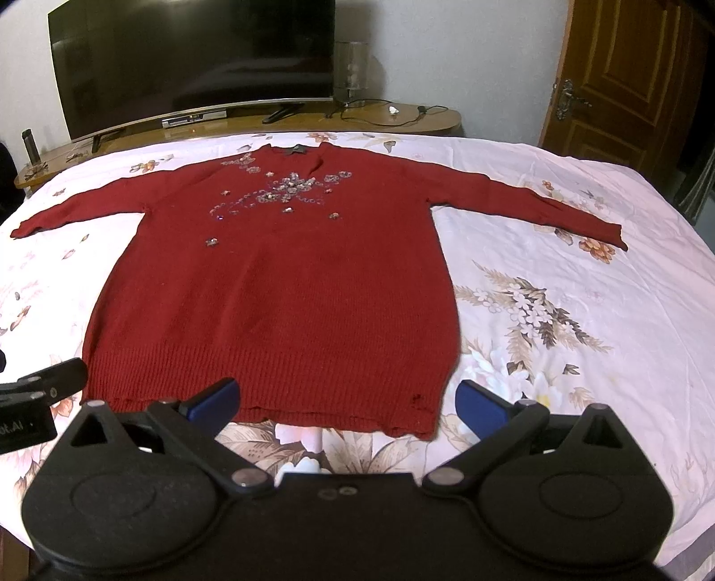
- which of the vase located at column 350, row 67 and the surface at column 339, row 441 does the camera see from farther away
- The vase located at column 350, row 67
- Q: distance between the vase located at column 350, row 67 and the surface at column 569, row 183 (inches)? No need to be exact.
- 35 in
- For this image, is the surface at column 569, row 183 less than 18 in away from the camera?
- No
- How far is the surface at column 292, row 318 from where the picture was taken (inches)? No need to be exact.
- 12 in
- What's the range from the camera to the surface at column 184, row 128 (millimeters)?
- 1025 mm
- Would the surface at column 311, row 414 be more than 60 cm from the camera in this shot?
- No
